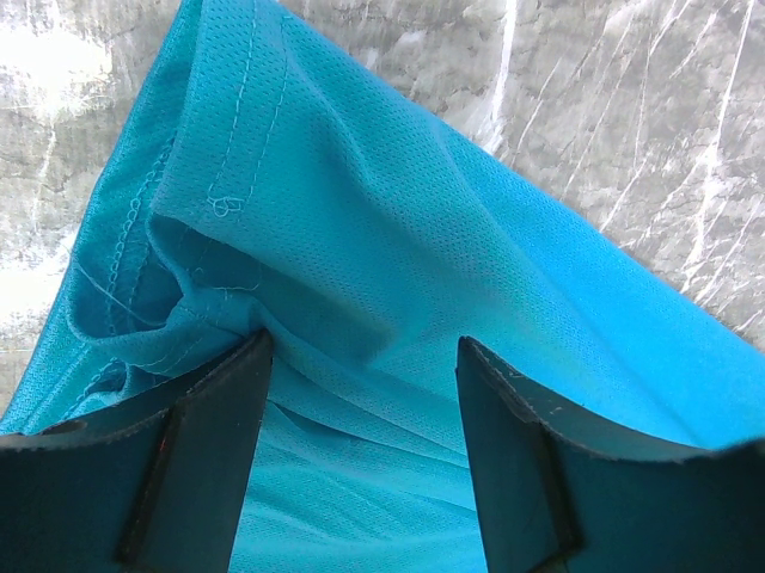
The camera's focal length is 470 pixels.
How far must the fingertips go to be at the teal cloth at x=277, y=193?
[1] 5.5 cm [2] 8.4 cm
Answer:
1
